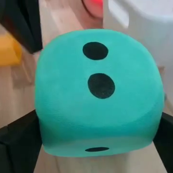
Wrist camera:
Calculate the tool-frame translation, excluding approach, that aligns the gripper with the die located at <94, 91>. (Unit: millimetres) Left by 5 mm, up by 26 mm.
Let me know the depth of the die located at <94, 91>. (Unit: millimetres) About 79 mm.
